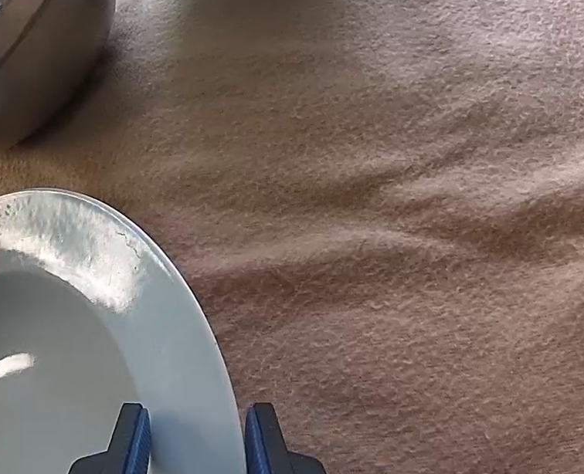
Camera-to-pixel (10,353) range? 6.0 inches.
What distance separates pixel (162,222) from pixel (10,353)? 3.1 inches.
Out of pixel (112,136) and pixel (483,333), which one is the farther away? Pixel (112,136).
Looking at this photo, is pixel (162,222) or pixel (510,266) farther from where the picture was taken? Pixel (162,222).
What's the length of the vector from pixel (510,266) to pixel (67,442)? 5.9 inches.
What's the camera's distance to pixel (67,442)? 5.3 inches.
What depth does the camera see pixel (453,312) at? 4.9 inches.
